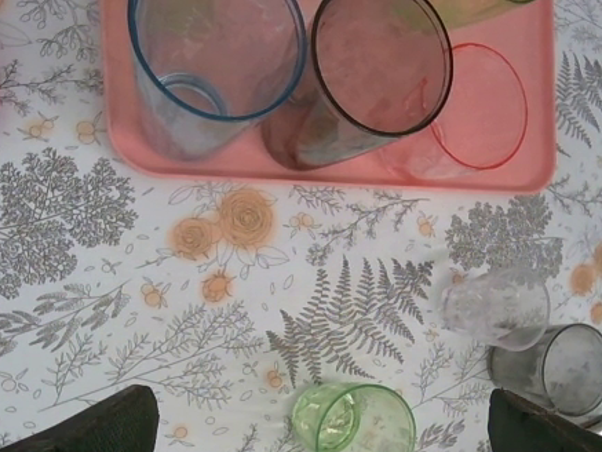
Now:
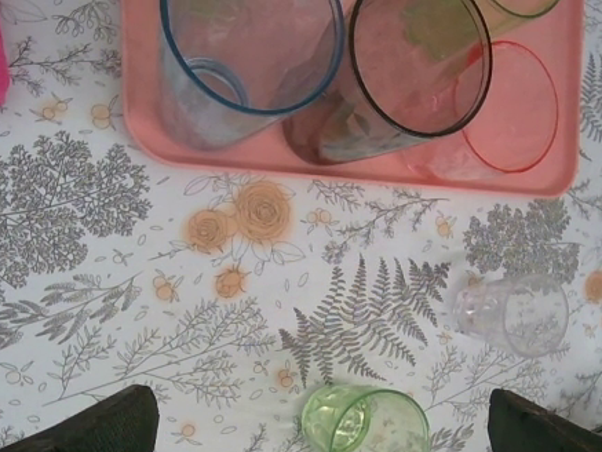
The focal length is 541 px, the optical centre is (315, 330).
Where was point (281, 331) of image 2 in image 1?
[269, 333]
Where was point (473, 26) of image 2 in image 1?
[432, 30]
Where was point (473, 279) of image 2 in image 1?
[457, 276]
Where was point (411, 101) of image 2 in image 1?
[383, 104]
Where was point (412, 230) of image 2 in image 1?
[394, 231]
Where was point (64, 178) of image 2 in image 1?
[52, 192]
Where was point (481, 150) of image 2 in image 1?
[454, 150]
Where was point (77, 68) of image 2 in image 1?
[62, 87]
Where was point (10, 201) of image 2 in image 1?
[1, 216]
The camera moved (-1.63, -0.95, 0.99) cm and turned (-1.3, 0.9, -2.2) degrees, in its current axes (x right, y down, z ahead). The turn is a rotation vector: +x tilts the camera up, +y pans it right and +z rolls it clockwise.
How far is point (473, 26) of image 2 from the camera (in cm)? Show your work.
In image 1: (432, 30)
Lens distortion: small
Corrected for the turn = (432, 30) rotated by (1.3, -0.9, 2.2) degrees = (436, 19)
Shift in x = 436 - 473 = -37 px
Pixels from centre = 436 - 315 = 121 px
Depth = (focal length * move right - pixels from centre * move ahead) / shift = (541 * (-1.63) - 121 * 0.99) / (-37) = (-881.83 - 119.79) / (-37) = -1001.62 / (-37) = 27.1 cm
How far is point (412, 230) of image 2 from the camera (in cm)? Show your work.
In image 1: (394, 231)
Lens distortion: small
Corrected for the turn = (394, 231) rotated by (1.3, -0.9, 2.2) degrees = (390, 221)
Shift in x = 390 - 412 = -22 px
Pixels from centre = 390 - 315 = 75 px
Depth = (focal length * move right - pixels from centre * move ahead) / shift = (541 * (-1.63) - 75 * 0.99) / (-22) = (-881.83 - 74.25) / (-22) = -956.08 / (-22) = 43.5 cm
